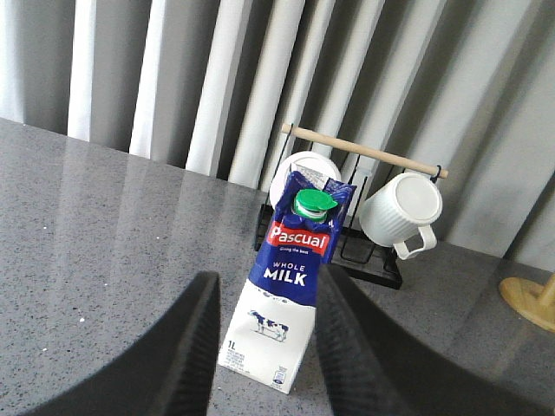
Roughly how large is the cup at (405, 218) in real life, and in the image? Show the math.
Real span ≈ 11.7 cm
Opposite edges: (376, 243), (439, 191)
Span in the image = √((439 − 376)² + (243 − 191)²) = 82 px
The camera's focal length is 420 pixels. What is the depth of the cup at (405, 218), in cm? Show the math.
Depth = focal length × real span ÷ span in the image = 420 × 11.7 ÷ 82 = 59.9 cm
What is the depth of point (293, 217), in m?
0.348
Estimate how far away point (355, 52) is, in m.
0.689
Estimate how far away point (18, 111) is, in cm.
76.7
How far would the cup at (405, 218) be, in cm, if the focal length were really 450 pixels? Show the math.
Depth = focal length × real span ÷ span in the image = 450 × 11.7 ÷ 82 = 64.2 cm
